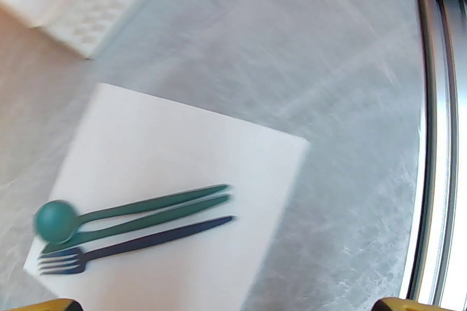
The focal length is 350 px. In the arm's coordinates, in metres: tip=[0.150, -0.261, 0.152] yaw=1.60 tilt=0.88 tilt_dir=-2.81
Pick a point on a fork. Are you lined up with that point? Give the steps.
Fork: pixel (72, 260)
Spot straight below the gripper: (273, 282)
Offset right in the picture ≈ -0.169 m
Offset up in the picture ≈ 0.013 m
Picture right, in the arm's axes = (cos(yaw), sin(yaw)) = (cos(1.60), sin(1.60)) = (-0.029, 1.000)
Picture up, in the arm's axes = (-sin(yaw), cos(yaw)) = (-1.000, -0.029)
Move = offset right × picture right + offset up × picture up = -0.169 × (-0.029, 1.000) + 0.013 × (-1.000, -0.029) = (-0.008, -0.169) m
Goal = tip + move = (0.150, -0.261) + (-0.008, -0.169) = (0.142, -0.430) m
Length of the move = √((-0.008)² + (-0.169)²) = 0.169 m
Lined up (within 0.02 m)? 0.169 ≥ 0.02, so no
